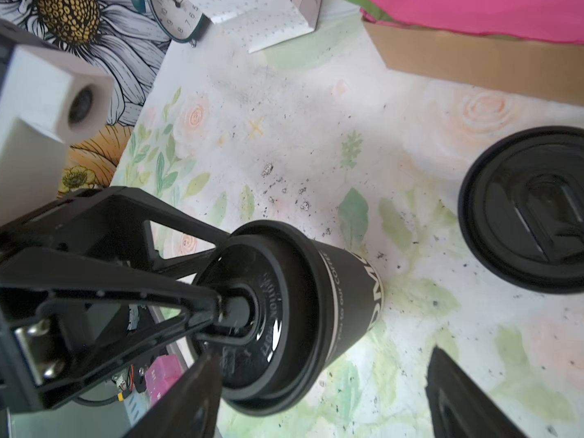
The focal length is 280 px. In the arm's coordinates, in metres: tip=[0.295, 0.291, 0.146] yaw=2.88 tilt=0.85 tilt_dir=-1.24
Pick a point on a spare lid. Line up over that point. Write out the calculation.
Spare lid: pixel (556, 209)
Where the gripper would land: (423, 310)
Gap right in the image ≈ 0.082 m
Gap up in the image ≈ 0.058 m
Image right, in the arm's axes = (cos(yaw), sin(yaw)) = (cos(2.88), sin(2.88)) = (-0.966, 0.259)
Image up, in the arm's axes = (-sin(yaw), cos(yaw)) = (-0.259, -0.966)
Move = gap right × image right + gap up × image up = 0.082 × (-0.966, 0.259) + 0.058 × (-0.259, -0.966) = (-0.094, -0.035) m
Target = tip + move = (0.295, 0.291) + (-0.094, -0.035) = (0.201, 0.256) m
Distance to move = √((-0.094)² + (-0.035)²) = 0.100 m
Lined up before the move (within 0.02 m)? 0.100 ≥ 0.02, so no
